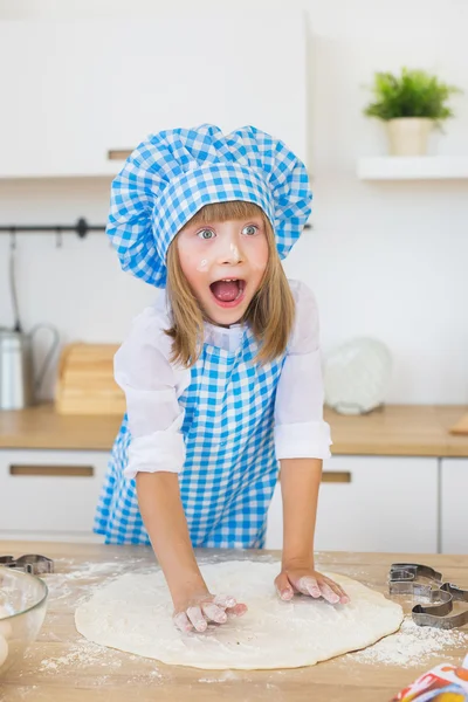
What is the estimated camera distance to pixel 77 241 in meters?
2.79

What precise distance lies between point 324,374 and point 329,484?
0.35 metres

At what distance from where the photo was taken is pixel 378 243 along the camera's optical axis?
2691 millimetres

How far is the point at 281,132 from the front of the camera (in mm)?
2365

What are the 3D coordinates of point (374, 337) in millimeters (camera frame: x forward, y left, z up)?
(2719, -389, 37)

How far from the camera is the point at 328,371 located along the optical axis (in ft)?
8.25

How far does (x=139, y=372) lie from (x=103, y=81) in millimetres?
1306

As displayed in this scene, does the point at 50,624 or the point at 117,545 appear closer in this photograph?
the point at 50,624

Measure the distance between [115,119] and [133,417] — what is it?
1299 millimetres

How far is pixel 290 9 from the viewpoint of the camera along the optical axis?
2611mm

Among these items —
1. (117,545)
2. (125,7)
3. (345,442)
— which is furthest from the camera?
(125,7)

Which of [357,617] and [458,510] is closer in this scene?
[357,617]

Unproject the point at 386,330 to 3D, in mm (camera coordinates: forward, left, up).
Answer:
(2715, -421, 56)

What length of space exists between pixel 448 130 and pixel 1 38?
3.84 feet

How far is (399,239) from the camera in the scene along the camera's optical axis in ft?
8.81

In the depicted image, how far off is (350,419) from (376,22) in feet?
3.47

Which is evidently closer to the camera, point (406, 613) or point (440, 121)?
point (406, 613)

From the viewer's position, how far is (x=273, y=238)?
1319 millimetres

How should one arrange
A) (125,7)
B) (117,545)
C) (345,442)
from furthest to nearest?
1. (125,7)
2. (345,442)
3. (117,545)

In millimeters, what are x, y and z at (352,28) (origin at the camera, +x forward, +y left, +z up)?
(2623, -316, 858)

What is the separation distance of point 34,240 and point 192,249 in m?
1.62

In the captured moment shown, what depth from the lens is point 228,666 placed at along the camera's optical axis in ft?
3.30

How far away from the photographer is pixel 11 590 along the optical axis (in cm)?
105
